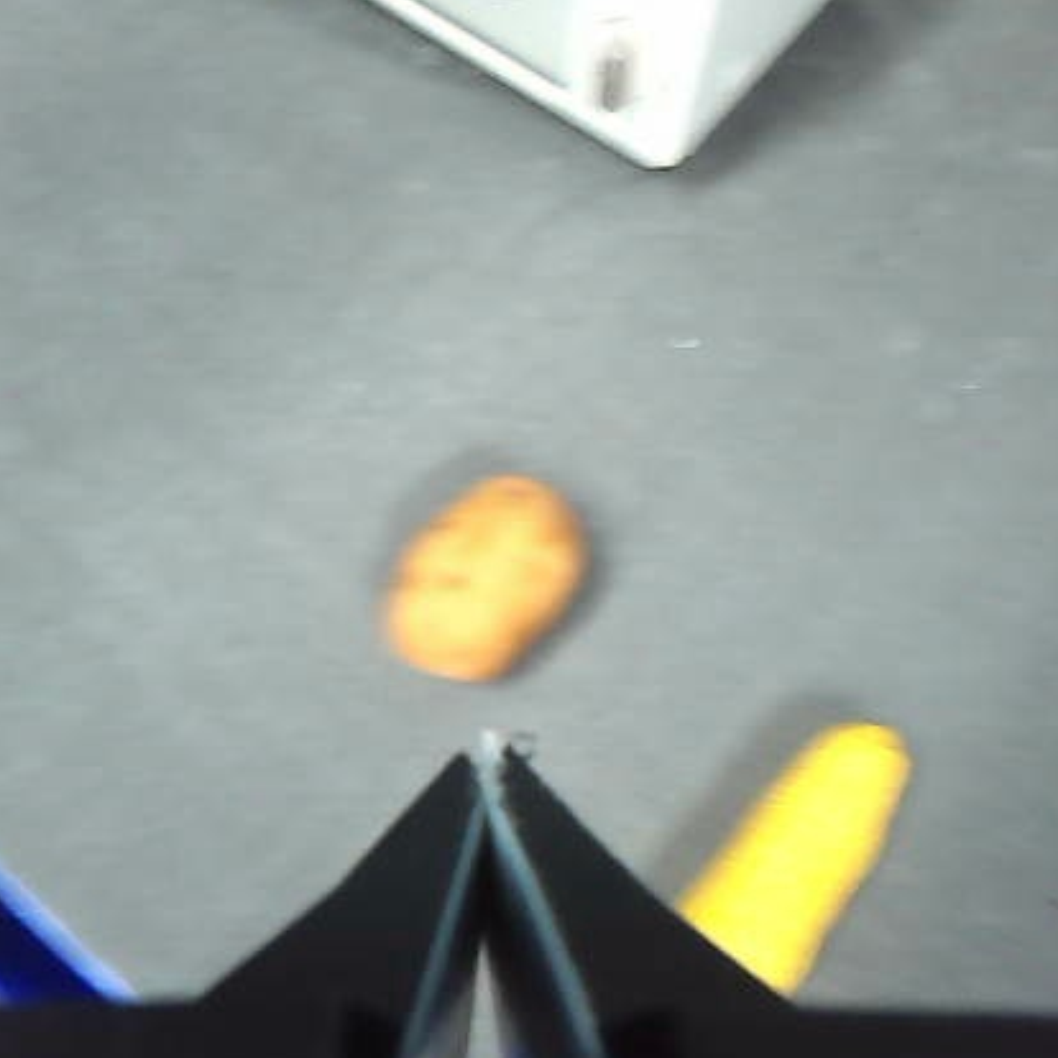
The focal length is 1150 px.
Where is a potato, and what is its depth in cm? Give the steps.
Position in the image: (489, 573)
Edges: (406, 659), (563, 502)
Span in the image = √((563 − 406)² + (659 − 502)²) = 222 px
Actual span ≈ 9.0 cm
Depth = focal length × actual span ÷ span in the image = 1150 × 9.0 ÷ 222 = 46.6 cm
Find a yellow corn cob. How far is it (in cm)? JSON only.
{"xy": [796, 857], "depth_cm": 41.8}
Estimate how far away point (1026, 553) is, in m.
0.516
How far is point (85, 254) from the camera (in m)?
0.553
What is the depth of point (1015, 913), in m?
0.455
